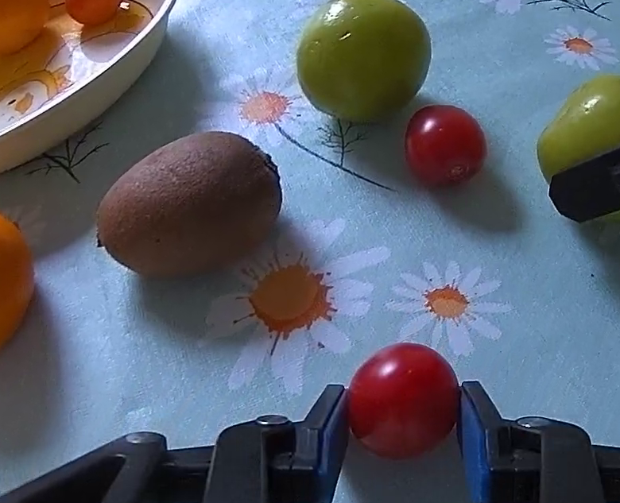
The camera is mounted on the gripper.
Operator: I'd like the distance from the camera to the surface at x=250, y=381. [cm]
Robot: From the lens, the surface at x=250, y=381 is about 17.9cm away.
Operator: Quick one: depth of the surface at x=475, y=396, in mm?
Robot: The surface at x=475, y=396 lies at roughly 129mm from the camera.
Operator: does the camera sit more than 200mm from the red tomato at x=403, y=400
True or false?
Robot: False.
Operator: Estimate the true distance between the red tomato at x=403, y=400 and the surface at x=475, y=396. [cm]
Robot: The surface at x=475, y=396 lies at a distance from the red tomato at x=403, y=400 of about 1.7cm.
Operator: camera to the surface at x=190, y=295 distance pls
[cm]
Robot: The camera is separated from the surface at x=190, y=295 by 20.1cm.
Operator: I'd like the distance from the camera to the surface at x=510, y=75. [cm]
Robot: In camera coordinates, the surface at x=510, y=75 has a depth of 25.6cm.
